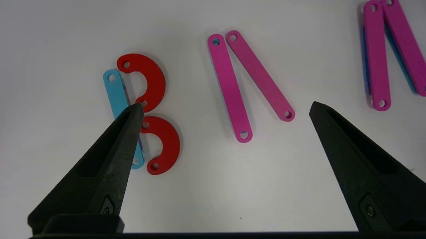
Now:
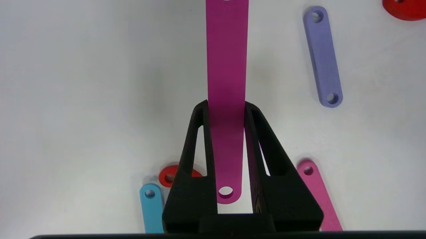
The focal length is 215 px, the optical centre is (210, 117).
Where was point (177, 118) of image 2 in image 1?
[126, 16]
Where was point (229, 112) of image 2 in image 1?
out of view
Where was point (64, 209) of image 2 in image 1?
[44, 112]
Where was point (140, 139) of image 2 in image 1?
[100, 39]
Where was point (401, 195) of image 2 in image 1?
[313, 47]
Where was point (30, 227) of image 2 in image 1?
[17, 134]
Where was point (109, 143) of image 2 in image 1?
[75, 47]
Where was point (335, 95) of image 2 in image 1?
out of view
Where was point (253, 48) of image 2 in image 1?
out of view
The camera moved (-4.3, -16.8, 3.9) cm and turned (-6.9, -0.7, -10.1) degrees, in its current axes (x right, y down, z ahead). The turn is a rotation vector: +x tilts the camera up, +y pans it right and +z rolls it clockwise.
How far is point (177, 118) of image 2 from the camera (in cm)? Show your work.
Same point in image 1: (126, 16)
Lens distortion: small
With the camera's turn undone = (126, 16) rotated by (6.9, 0.7, 10.1) degrees = (146, -31)
Disparity in y = -31 - 118 = -149 px
Pixels from centre = -31 - 117 = -148 px
Depth = (focal length * move down - pixels from centre * move ahead) / disparity = (215 * (-16.8) - (-148) * 3.9) / (-149) = (-3612 - (-577.2)) / (-149) = -3034.8 / (-149) = 20.4 cm
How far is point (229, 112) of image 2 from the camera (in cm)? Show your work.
Same point in image 1: out of view, so can't triangulate
Estimated depth: about 12.0 cm
